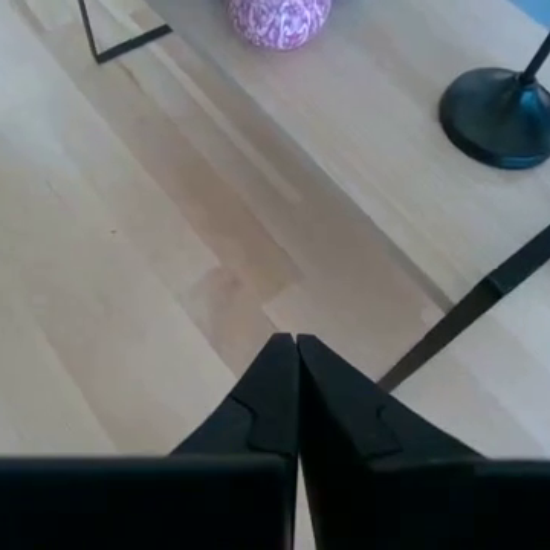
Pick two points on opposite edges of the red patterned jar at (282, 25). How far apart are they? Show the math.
Physical size ≈ 5.2 cm
Endpoints: (234, 25), (323, 25)
Size in the image = 323 − 234 = 89 px
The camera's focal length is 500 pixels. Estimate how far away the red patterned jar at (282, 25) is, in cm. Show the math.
Distance from the camera = focal length × physical size ÷ size in the image = 500 × 5.2 ÷ 89 = 29.2 cm
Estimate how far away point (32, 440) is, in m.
0.33
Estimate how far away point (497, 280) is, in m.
0.20
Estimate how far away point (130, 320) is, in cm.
37.1
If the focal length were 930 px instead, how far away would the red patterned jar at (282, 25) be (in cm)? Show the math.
Distance from the camera = focal length × physical size ÷ size in the image = 930 × 5.2 ÷ 89 = 54.3 cm
